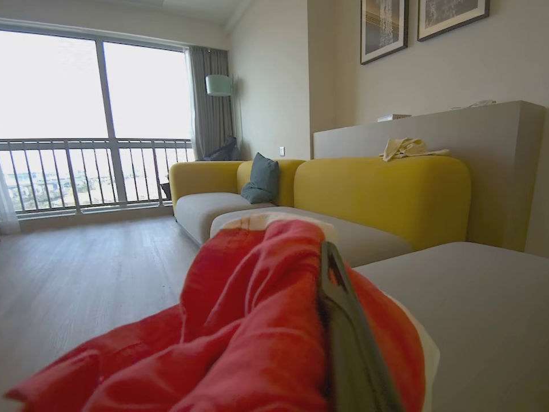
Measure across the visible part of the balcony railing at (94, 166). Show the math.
Actual span ≈ 76.6 cm
Edge pixels: (94, 139), (95, 207)
Span in the image = √((95 - 94)² + (207 - 139)²) = 68 px
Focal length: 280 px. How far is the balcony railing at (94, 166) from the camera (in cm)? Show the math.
Depth = focal length × actual span / span in the image = 280 × 76.6 / 68 = 315.4 cm
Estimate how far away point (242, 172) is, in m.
2.732
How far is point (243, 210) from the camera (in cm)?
182.5
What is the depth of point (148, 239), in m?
2.406
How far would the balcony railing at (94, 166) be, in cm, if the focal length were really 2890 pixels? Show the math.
Depth = focal length × actual span / span in the image = 2890 × 76.6 / 68 = 3255.5 cm
